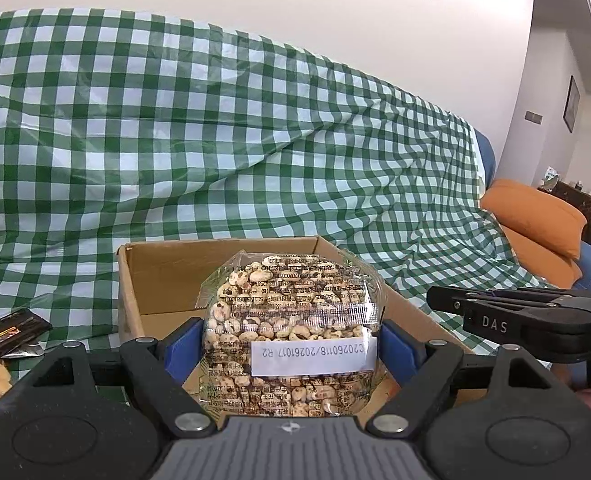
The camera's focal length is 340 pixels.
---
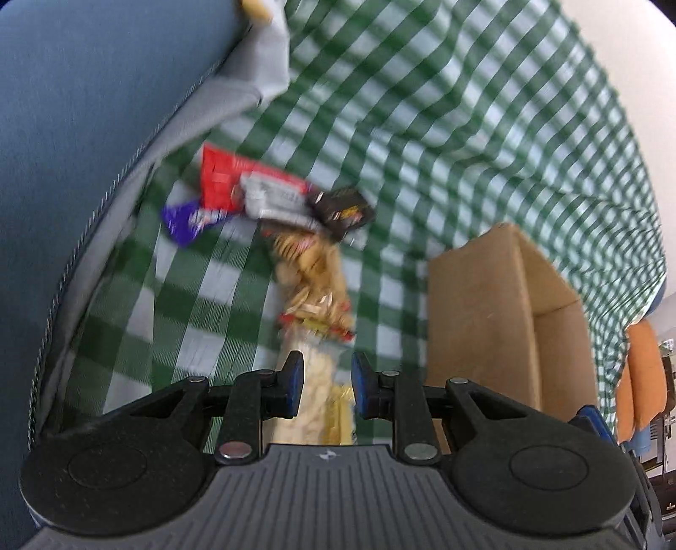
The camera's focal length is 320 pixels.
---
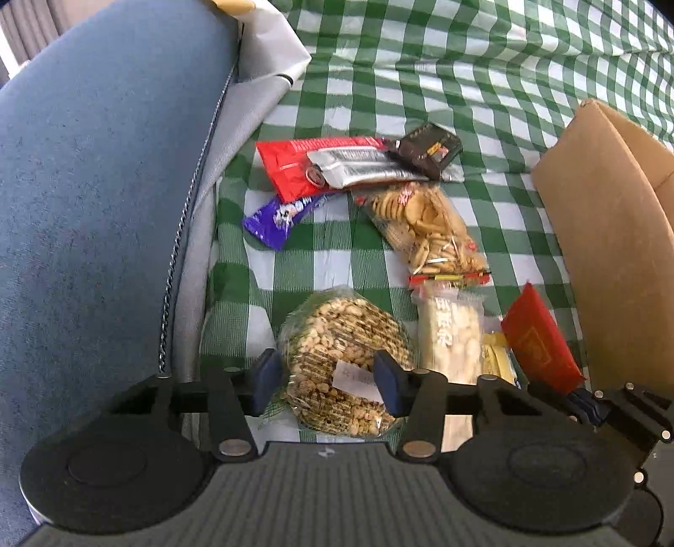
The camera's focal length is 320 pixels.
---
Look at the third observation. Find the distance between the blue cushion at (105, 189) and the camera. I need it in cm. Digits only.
11.2

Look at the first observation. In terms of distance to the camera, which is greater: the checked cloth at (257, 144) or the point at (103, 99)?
checked cloth at (257, 144)

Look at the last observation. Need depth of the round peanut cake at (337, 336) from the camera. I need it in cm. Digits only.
14.1

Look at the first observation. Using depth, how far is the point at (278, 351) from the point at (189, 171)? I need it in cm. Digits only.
51.8

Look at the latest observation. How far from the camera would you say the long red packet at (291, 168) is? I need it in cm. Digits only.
22.2

